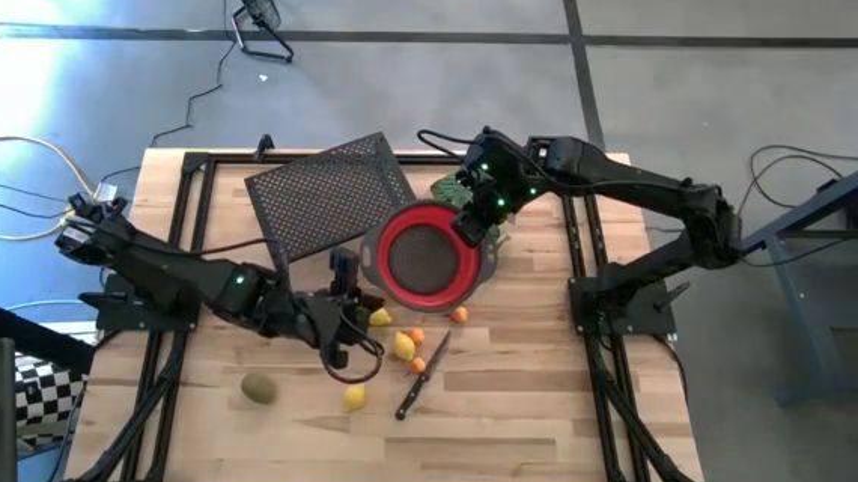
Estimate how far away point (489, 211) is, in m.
0.785
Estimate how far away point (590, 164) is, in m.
0.651
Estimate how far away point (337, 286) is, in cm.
70.8
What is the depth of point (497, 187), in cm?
75.5
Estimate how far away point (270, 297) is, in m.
0.617
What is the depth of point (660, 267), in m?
0.781
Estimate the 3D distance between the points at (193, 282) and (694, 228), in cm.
67.6
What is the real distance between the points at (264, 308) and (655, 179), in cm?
54.9
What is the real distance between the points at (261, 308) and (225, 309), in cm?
4.4
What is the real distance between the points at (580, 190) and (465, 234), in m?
0.178
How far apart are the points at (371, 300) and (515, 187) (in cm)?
28.1
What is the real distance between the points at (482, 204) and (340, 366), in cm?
34.4
